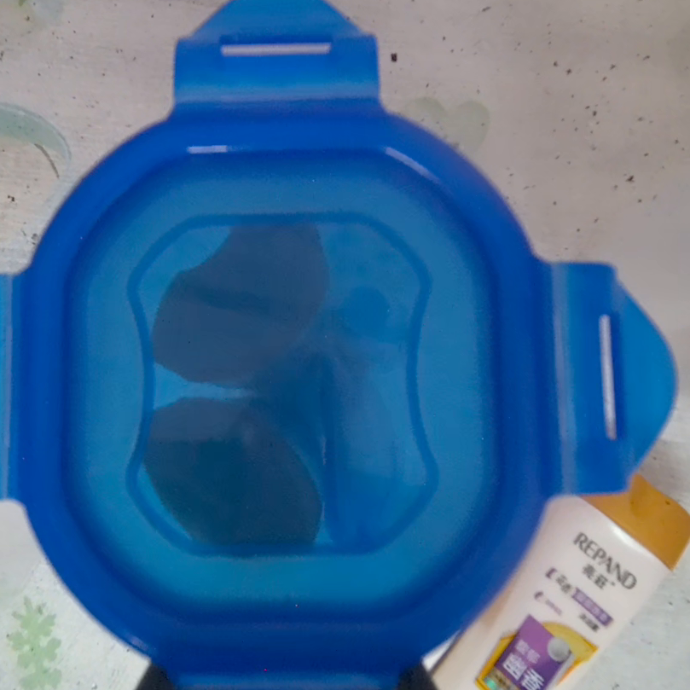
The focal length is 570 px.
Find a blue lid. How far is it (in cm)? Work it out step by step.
Position in the image: (287, 387)
Opposite edges: (81, 601), (483, 179)
Size in pixels = sqrt((483 - 81)^2 + (601 - 179)^2) = 583 px
Physical size: about 8.6 cm
Distance = focal length * physical size / size in pixels = 570 * 8.6 / 583 = 8.4 cm
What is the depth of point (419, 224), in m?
0.090
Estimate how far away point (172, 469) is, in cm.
9.0
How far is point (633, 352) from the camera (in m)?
0.090
